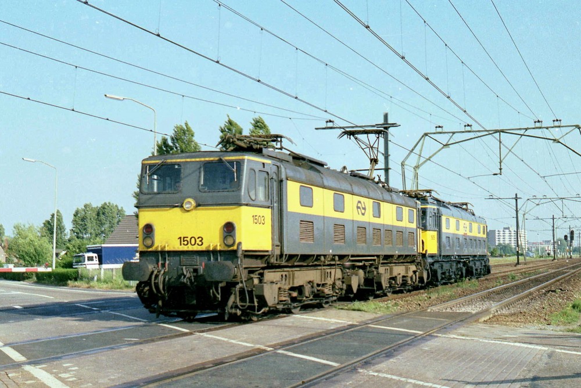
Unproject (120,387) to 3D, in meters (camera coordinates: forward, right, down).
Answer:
(7.59, -2.07, 2.35)

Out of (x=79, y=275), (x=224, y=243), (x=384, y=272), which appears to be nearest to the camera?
(x=224, y=243)

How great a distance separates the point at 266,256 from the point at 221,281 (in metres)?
1.40

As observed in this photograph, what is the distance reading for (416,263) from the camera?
2552 cm

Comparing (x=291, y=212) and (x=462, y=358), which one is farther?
(x=291, y=212)

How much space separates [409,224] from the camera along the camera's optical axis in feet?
79.2

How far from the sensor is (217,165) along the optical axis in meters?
13.7

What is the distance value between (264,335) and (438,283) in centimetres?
1908

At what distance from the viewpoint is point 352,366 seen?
8.96m

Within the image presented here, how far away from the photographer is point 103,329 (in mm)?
12992

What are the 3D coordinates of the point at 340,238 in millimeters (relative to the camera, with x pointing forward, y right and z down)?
(17703, 1426, 1261)

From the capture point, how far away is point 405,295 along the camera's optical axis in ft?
74.9

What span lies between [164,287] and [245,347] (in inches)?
136

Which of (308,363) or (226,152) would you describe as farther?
(226,152)

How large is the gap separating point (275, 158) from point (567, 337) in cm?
726

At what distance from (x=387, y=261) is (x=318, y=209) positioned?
664 cm

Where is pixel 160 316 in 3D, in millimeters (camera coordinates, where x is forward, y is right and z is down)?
(15547, -3237, 3048)

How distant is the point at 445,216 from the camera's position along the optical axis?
31.2 m

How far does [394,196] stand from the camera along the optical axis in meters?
22.7

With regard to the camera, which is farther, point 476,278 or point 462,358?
point 476,278

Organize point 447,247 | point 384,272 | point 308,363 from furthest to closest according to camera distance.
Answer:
point 447,247, point 384,272, point 308,363

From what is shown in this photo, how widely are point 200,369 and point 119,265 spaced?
44.2m

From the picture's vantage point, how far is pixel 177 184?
45.8 ft
